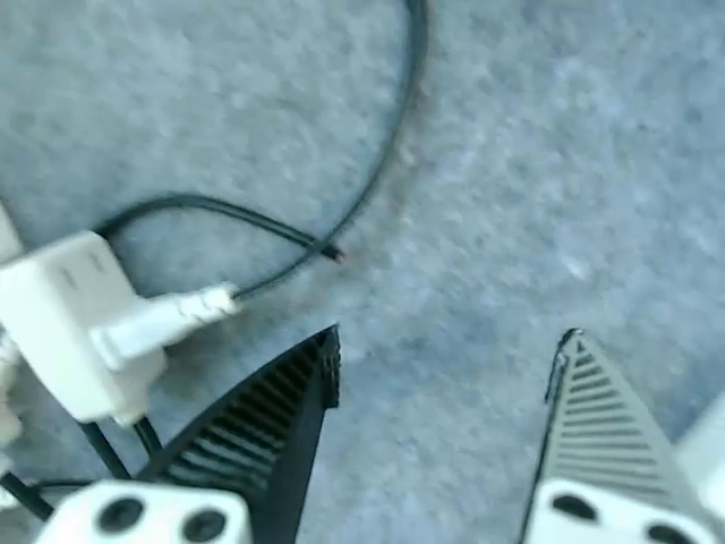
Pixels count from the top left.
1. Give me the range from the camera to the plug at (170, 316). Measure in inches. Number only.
5.6
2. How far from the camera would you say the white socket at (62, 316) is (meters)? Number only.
0.142
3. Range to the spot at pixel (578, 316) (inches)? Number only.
5.4
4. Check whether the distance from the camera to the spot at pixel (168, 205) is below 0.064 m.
no
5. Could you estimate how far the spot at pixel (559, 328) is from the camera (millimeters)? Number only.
140
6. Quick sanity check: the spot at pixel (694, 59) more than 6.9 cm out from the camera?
yes
